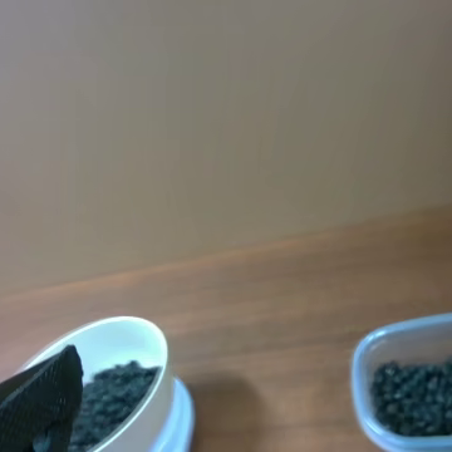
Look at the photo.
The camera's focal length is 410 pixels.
Along the viewing direction, how far away is the bowl at (418, 340), in centimetres?
37.0 cm.
distance left right from fingers to the bowl at (418, 340), in centimetres?
12.5 cm to the right.
